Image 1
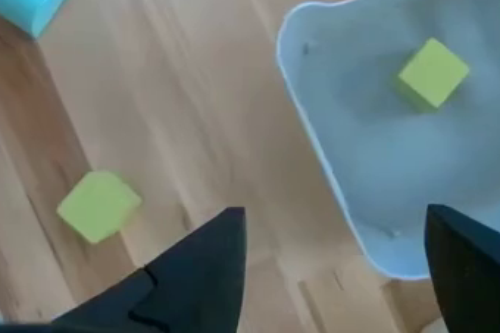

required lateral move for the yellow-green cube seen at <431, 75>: Right.
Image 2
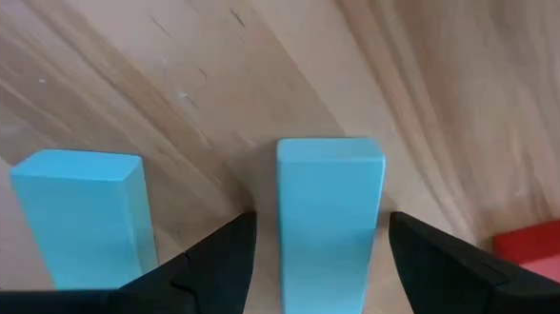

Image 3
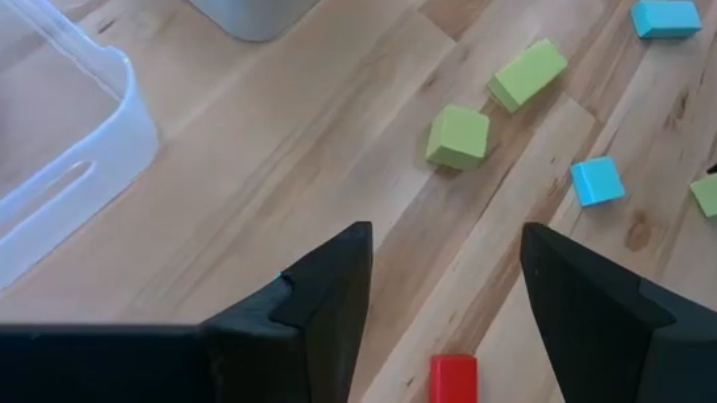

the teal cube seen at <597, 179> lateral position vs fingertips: 12.2 cm right.
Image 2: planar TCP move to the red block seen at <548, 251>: 7.8 cm right, then 0.8 cm down.
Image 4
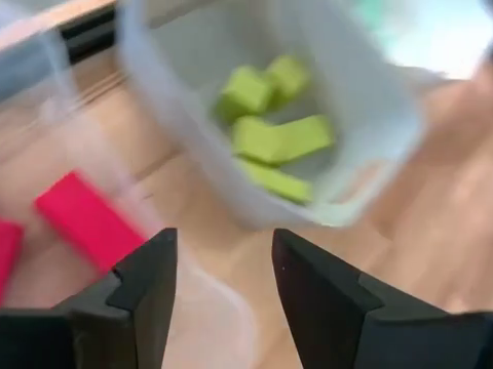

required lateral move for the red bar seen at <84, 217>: Left.
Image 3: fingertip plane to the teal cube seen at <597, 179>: 19.3 cm.
